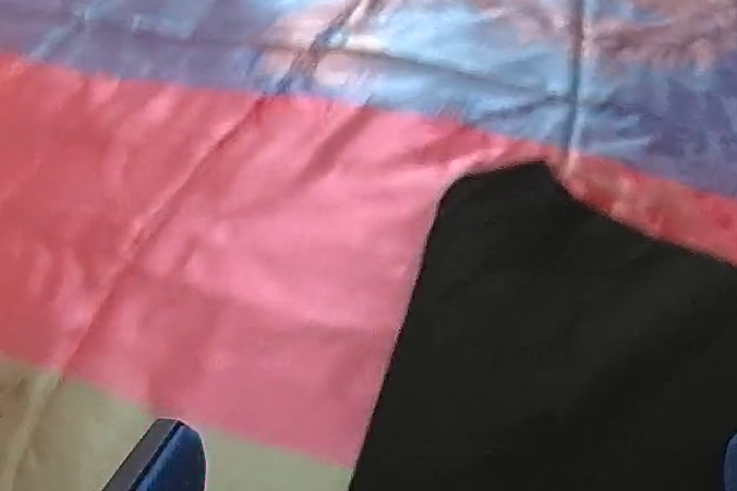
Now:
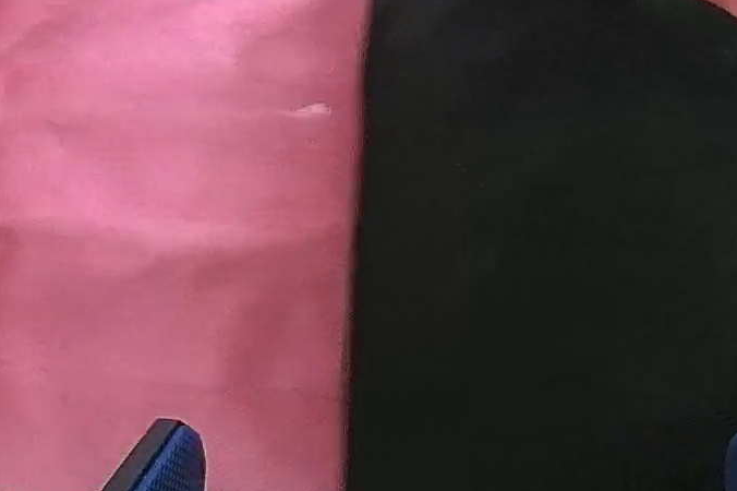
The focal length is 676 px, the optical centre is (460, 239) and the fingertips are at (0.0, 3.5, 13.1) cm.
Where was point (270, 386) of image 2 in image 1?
[349, 393]
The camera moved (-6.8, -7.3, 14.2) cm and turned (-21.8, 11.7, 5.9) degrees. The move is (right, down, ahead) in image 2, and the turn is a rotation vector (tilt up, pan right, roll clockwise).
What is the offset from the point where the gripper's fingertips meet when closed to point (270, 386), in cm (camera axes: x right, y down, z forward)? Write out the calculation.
Same point in image 1: (349, 393)
Lens distortion: small
With the camera's turn undone = (349, 393) rotated by (21.8, -11.7, -5.9) degrees = (206, 152)
Disparity in y = 152 − 386 = -234 px
Pixels from centre = 152 − 239 = -87 px
Depth = (focal length × move down − pixels from centre × move ahead) ÷ disparity = (676 × (-7.3) − (-87) × 14.2) ÷ (-234) = (-4934.8 − (-1235.4)) ÷ (-234) = -3699.4 ÷ (-234) = 15.8 cm
Right of the camera ≈ -4.6 cm
Down from the camera ≈ 3.6 cm
From the fingertips = (right, down, depth) − fingertips = (-4.6, 3.6, 15.8) − (0.0, 3.5, 13.1) = (-4.6, 0.1, 2.7) cm
Between the fingers? no
